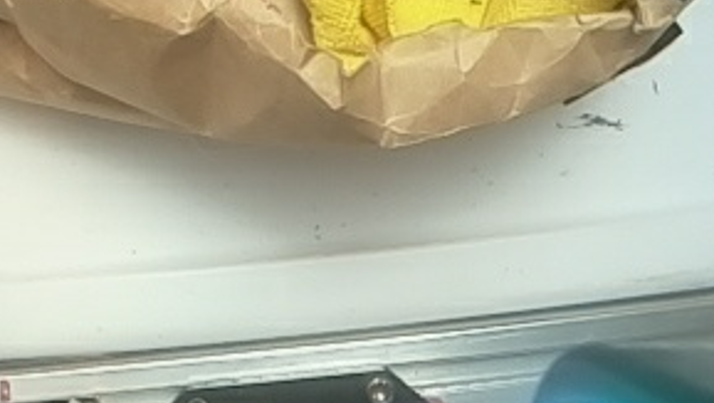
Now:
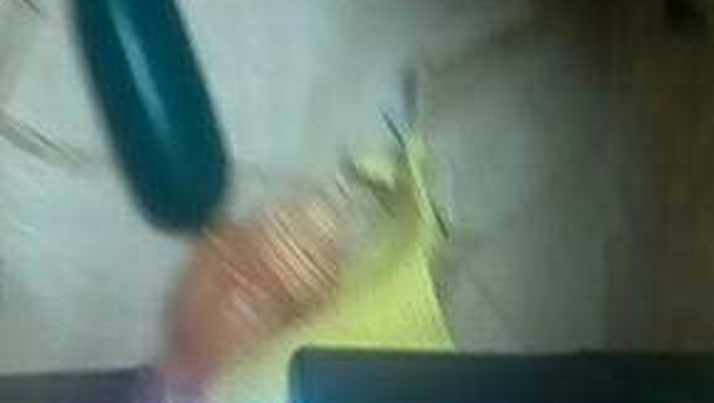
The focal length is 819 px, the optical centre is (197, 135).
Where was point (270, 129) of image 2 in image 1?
out of view
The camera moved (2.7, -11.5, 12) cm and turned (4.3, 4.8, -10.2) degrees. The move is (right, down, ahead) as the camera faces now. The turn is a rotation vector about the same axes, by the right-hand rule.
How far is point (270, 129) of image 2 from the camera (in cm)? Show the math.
In image 1: out of view, so can't triangulate
Estimated depth ≈ 23.0 cm
